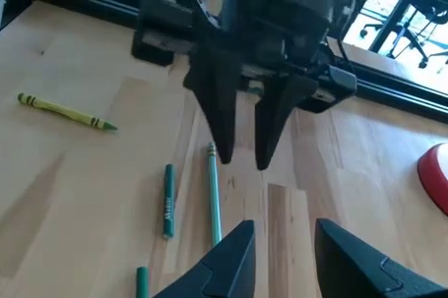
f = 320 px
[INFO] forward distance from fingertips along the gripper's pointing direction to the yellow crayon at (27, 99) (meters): 0.208
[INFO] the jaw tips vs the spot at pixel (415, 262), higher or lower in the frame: higher
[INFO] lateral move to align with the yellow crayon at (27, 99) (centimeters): left by 22.4
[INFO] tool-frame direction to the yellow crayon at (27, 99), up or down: up
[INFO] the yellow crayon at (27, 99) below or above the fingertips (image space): above
